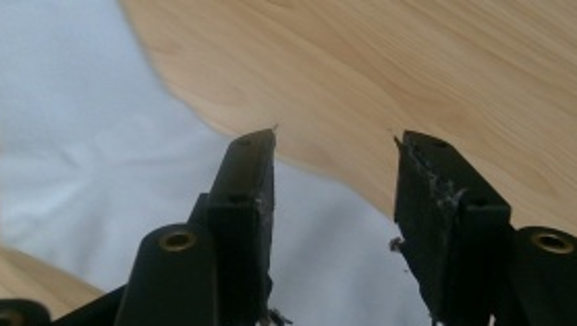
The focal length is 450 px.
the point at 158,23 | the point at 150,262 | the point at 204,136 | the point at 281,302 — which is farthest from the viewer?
the point at 158,23

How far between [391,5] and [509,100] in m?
0.083

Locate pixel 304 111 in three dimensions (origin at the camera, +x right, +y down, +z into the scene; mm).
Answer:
(8, -25, 215)

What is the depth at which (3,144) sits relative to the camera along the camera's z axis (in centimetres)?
18.7

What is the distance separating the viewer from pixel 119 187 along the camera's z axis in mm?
187

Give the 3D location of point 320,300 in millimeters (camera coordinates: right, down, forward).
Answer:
(13, 55, 182)

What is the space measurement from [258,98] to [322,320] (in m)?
0.103

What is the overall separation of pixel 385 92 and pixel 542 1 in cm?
13.4

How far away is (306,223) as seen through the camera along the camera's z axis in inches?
7.61

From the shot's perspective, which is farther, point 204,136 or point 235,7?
point 235,7

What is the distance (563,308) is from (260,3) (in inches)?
8.46

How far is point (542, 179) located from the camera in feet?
0.722

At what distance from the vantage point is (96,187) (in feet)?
0.608

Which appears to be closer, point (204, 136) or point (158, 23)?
point (204, 136)

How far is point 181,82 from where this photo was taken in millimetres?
212

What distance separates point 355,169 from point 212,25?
10.2 centimetres

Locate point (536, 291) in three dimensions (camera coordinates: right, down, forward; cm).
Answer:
(3.4, 1.8, 6.1)

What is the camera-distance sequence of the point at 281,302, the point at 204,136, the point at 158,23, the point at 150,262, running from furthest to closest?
the point at 158,23
the point at 204,136
the point at 281,302
the point at 150,262

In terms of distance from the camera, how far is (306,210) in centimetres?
19.6

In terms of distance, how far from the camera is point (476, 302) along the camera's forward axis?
0.079m

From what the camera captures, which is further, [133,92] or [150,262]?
[133,92]

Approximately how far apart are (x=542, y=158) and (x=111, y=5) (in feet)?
0.754

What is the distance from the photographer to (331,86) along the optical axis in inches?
8.79
